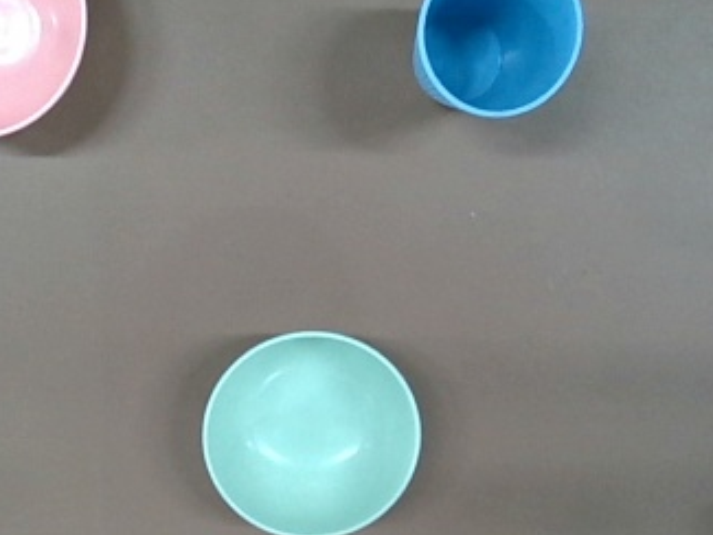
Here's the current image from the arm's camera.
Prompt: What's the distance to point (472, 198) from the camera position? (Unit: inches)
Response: 22.3 in.

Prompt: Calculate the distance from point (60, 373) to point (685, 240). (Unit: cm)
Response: 42.3 cm.

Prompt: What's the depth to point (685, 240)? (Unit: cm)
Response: 58.0 cm.

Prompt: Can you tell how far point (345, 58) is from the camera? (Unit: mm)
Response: 549 mm.

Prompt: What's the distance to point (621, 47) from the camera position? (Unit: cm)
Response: 56.3 cm.

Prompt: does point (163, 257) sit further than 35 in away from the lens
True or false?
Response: False.

